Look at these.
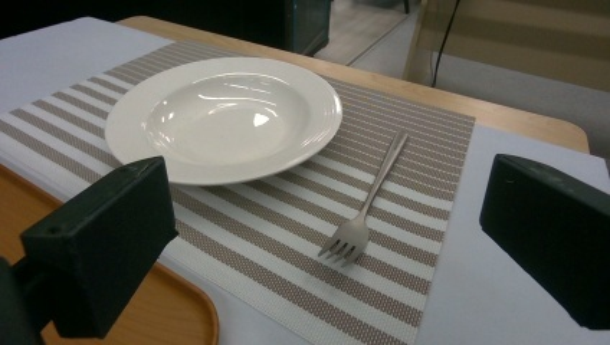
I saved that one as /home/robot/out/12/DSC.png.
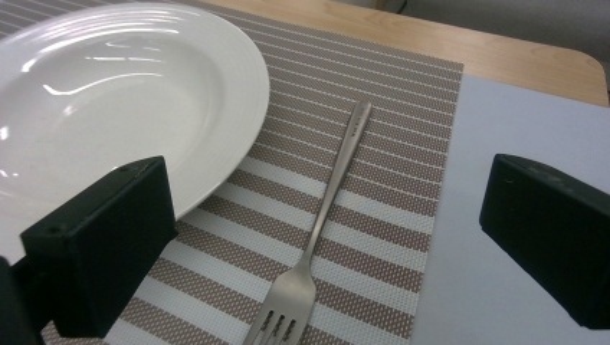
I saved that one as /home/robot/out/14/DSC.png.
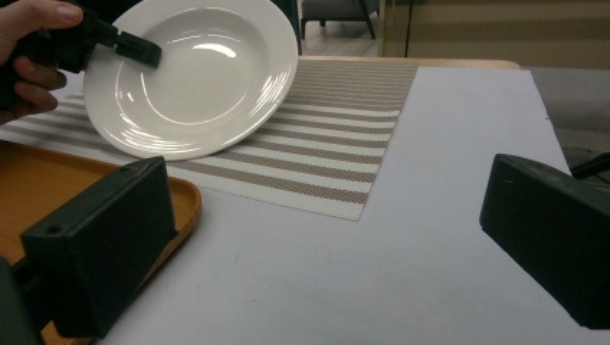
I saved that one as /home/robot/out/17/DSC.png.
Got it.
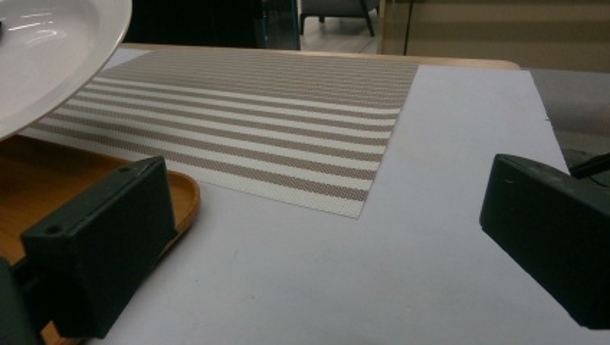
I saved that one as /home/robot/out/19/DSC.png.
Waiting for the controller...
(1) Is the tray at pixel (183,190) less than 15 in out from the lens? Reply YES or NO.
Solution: YES
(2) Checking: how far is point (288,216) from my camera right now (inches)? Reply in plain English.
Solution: It's 7.7 in away.
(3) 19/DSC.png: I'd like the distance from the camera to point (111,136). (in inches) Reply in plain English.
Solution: It's about 11.8 in away.
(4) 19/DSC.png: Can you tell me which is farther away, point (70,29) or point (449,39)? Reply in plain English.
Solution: The farther one is point (449,39).
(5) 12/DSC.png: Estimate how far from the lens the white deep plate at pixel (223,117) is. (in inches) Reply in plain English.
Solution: Roughly 13.2 in.
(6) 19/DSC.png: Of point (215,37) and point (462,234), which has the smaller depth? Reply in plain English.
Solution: It looks like point (462,234) is nearer.
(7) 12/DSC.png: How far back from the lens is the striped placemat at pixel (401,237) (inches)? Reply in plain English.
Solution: It's about 9.2 in away.
